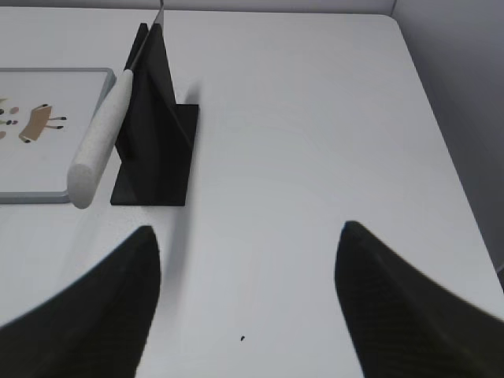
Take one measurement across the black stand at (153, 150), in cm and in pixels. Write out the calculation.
Real size ≈ 16.8 cm
Edges: (147, 205), (166, 55)
Apparent size = sqrt((166 - 147)^2 + (205 - 55)^2) = 151 px
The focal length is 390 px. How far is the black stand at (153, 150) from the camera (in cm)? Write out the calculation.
Depth = focal length * real size / apparent size = 390 * 16.8 / 151 = 43.4 cm
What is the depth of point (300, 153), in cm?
45.3
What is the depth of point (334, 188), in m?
0.424
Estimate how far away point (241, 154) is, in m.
0.453
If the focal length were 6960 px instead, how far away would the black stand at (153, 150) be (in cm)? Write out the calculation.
Depth = focal length * real size / apparent size = 6960 * 16.8 / 151 = 774.4 cm
